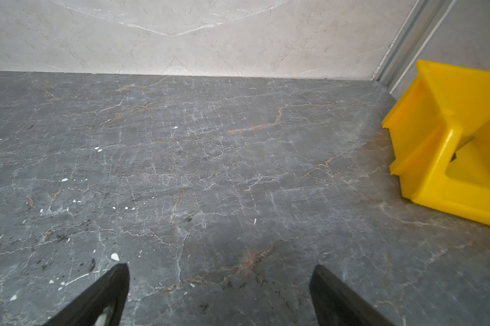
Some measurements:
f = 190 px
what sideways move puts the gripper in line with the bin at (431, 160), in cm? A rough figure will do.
19cm right, more or less.
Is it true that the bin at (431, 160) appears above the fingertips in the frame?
Yes.
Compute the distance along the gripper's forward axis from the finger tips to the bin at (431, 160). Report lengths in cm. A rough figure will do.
Looks like 9cm.
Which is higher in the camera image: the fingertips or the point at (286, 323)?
In the camera image, the fingertips appear higher than the point at (286, 323).
